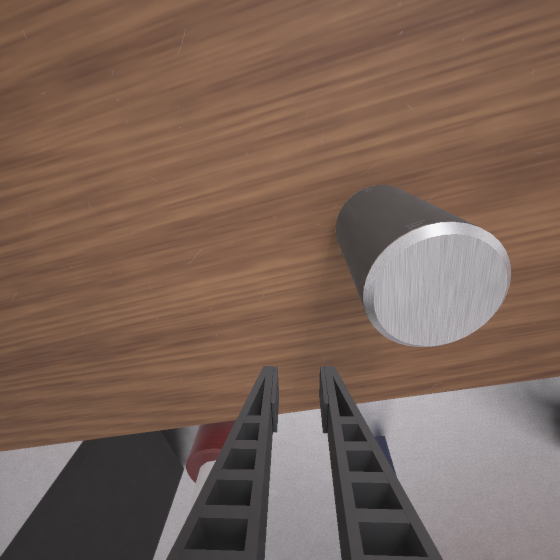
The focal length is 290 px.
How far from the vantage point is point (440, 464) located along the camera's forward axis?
1415 mm

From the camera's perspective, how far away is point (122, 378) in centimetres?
33.6

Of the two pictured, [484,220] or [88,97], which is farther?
[484,220]

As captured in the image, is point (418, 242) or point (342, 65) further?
point (342, 65)

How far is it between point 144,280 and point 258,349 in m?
0.132

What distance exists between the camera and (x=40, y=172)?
0.240 metres

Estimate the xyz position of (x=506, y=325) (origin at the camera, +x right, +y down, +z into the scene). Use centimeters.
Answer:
(21.6, 4.3, 27.8)

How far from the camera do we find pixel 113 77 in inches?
8.20

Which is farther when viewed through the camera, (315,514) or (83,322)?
(315,514)

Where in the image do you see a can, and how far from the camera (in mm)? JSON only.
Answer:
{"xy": [420, 267], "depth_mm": 128}

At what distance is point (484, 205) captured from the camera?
0.232 m

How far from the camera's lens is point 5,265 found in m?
0.280

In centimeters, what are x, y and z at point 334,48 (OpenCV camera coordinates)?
(3.6, -15.4, 19.4)

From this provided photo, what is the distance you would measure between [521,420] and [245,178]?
5.371ft

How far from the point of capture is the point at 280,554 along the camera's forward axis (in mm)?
1885

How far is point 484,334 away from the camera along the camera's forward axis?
28.4 centimetres

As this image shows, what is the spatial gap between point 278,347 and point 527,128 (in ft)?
0.886

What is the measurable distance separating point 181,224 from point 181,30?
13.3 cm
